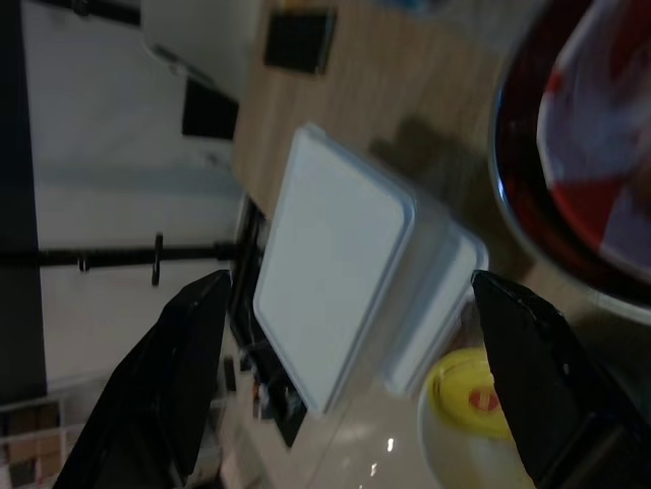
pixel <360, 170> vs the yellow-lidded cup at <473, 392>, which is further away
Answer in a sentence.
Pixel <360, 170> is further.
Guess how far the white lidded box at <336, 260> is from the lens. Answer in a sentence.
The depth is 31.6 centimeters.
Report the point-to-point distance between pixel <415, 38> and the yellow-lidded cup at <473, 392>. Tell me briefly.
Roughly 30.4 centimeters in a straight line.
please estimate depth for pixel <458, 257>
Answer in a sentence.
It's 29.0 centimeters away.
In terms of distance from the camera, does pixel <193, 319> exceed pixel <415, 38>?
no
